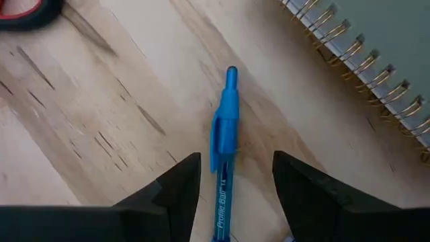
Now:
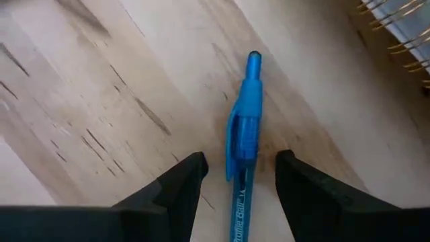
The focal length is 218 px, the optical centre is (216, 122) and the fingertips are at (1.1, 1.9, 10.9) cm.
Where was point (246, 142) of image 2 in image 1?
[227, 140]
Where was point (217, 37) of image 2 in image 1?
[203, 55]
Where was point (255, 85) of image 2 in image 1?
[233, 93]
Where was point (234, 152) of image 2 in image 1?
[217, 148]
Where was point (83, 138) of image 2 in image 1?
[95, 138]
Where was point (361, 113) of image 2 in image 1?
[324, 116]
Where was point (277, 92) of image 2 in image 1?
[253, 99]
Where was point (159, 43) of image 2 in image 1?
[157, 62]
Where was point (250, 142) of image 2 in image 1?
[229, 139]
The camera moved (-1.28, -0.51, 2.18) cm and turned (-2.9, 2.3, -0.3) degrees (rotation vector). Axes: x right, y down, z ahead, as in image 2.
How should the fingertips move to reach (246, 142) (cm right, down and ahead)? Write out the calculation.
Same point in image 1: (227, 140)
Lens distortion: small
With the camera's turn undone = (227, 140) rotated by (2.9, -2.3, 0.3) degrees = (218, 129)
Disparity in x = 218 - 246 = -28 px
Pixels from centre = 218 - 216 = 2 px
Depth = (focal length × move right - pixels from centre × move ahead) / disparity = (218 × (-1.28) - 2 × 2.18) / (-28) = (-279.04 - 4.36) / (-28) = -283.4 / (-28) = 10.1 cm
Right of the camera = (x - centre x) × depth / focal length = (246 - 216) × 10.1 / 218 = 1.4 cm
Down from the camera = (y - centre y) × depth / focal length = (142 - 122) × 10.1 / 218 = 0.9 cm
Offset = (right, down, depth) - fingertips = (1.4, 0.9, 10.1) - (1.1, 1.9, 10.9) = (0.3, -1.0, -0.8) cm
Between the fingers? maybe
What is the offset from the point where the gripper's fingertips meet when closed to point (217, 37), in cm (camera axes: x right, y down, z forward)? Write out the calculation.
Same point in image 1: (203, 55)
Lens distortion: small
With the camera's turn undone = (203, 55) rotated by (2.9, -2.3, 0.3) degrees = (194, 42)
Disparity in x = 194 - 217 = -23 px
Pixels from centre = 194 - 216 = -22 px
Depth = (focal length × move right - pixels from centre × move ahead) / disparity = (218 × (-1.28) - (-22) × 2.18) / (-23) = (-279.04 - (-47.96)) / (-23) = -231.08 / (-23) = 10.0 cm
Right of the camera = (x - centre x) × depth / focal length = (217 - 216) × 10.0 / 218 = 0.0 cm
Down from the camera = (y - centre y) × depth / focal length = (37 - 122) × 10.0 / 218 = -3.9 cm
Offset = (right, down, depth) - fingertips = (0.0, -3.9, 10.0) - (1.1, 1.9, 10.9) = (-1.1, -5.8, -0.9) cm
Between the fingers? no
